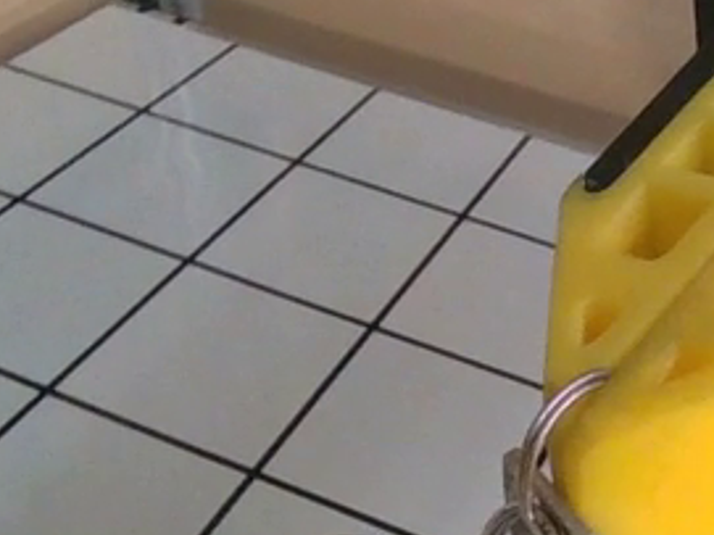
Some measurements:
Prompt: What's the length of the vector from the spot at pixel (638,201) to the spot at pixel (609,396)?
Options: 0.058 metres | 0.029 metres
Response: 0.029 metres

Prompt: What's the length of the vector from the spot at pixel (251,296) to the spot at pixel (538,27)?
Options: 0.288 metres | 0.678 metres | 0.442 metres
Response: 0.288 metres

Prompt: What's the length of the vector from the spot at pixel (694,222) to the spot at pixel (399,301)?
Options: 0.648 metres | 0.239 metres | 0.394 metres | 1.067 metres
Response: 0.394 metres

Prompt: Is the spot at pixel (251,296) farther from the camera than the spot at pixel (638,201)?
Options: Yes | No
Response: Yes

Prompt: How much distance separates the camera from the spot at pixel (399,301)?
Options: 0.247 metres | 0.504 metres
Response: 0.504 metres

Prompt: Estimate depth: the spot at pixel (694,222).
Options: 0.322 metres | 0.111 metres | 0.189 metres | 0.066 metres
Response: 0.111 metres

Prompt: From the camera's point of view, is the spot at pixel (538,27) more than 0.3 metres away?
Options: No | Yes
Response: Yes

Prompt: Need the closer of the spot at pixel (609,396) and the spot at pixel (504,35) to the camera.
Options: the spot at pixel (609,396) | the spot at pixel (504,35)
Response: the spot at pixel (609,396)

